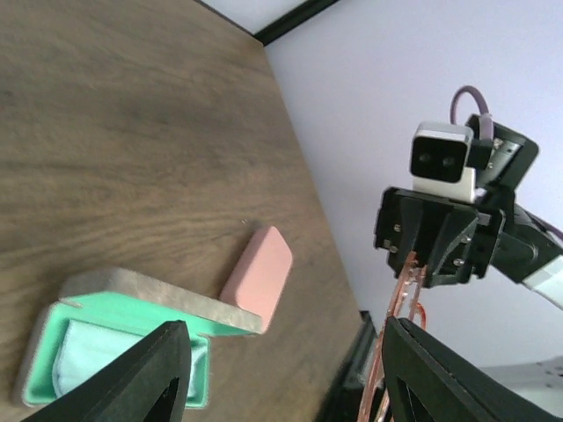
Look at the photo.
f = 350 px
Prompt: How much space is there between your fingertips and the green case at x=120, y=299?
(a) 23.1 in
(b) 10.4 in
(c) 7.0 in
(d) 15.5 in
Response: c

Prompt: How much should the claw move across and up or down to aim at the soft cloth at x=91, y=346?
(a) 5.8 in right / 5.0 in up
(b) 5.8 in left / 5.0 in up
(c) 5.8 in left / 5.0 in down
(d) 5.8 in right / 5.0 in down
Response: c

Prompt: how far forward along the approach axis is the soft cloth relative to the finger tips
(a) 19.5 in
(b) 39.7 in
(c) 9.6 in
(d) 4.7 in
Response: d

